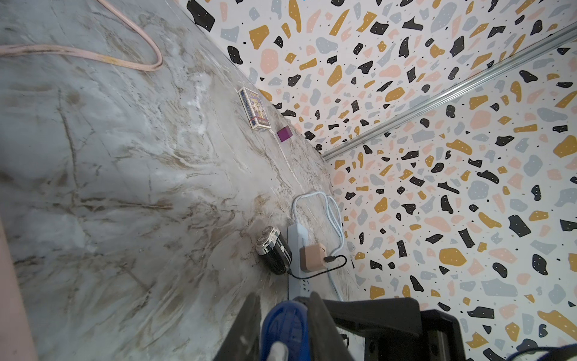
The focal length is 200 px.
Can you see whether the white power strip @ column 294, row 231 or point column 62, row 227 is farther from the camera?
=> the white power strip @ column 294, row 231
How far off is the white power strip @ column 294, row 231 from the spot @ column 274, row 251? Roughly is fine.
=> about 0.10 m
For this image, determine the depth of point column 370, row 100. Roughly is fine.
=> about 0.72 m
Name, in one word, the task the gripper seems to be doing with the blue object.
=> grasping
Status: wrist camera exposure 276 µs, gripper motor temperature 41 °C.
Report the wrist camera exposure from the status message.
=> 276 µs
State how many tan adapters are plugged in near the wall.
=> one
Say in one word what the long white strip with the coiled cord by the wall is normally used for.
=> power
